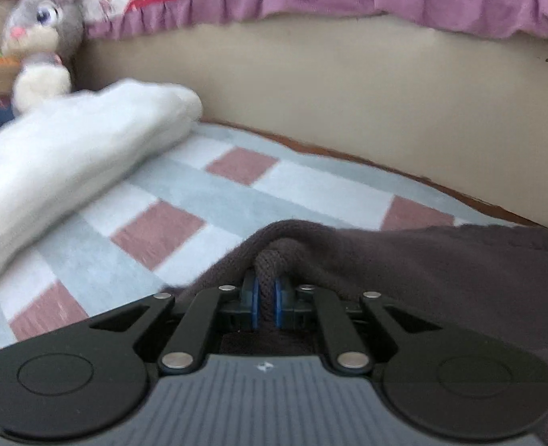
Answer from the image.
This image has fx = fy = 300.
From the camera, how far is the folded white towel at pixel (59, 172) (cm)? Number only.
24.0
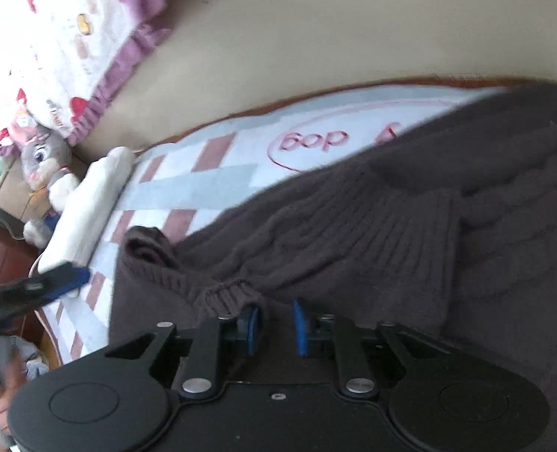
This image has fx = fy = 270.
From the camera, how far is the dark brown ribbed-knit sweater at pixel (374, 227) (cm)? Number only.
15.8
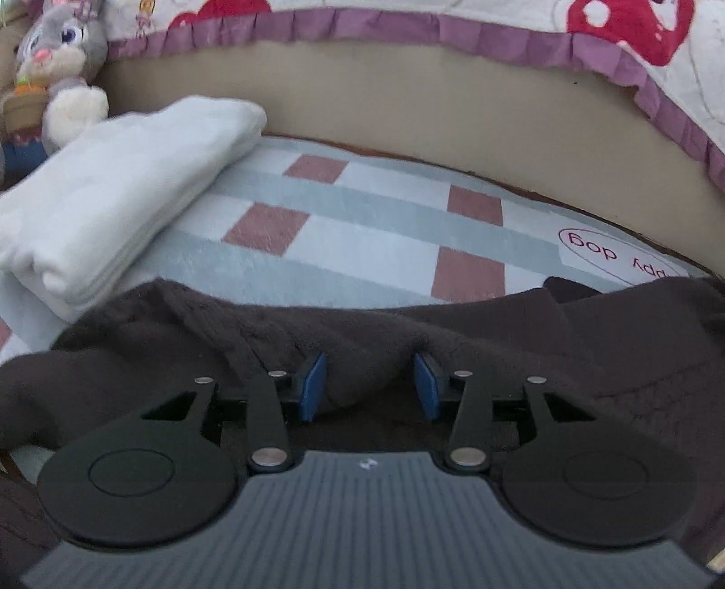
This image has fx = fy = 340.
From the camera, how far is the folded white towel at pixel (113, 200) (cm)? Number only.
22.9
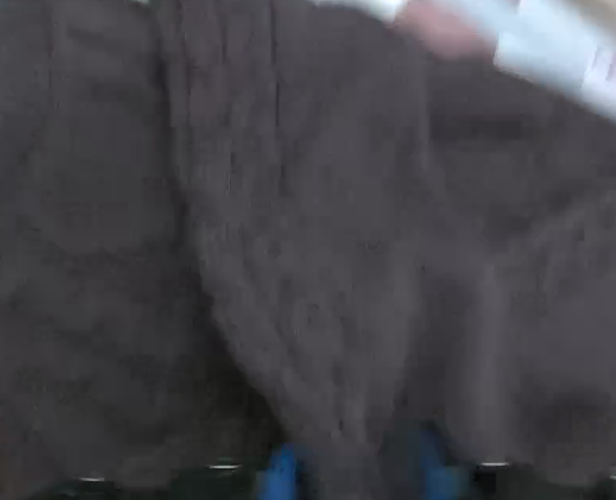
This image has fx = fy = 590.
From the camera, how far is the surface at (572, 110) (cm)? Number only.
35.6
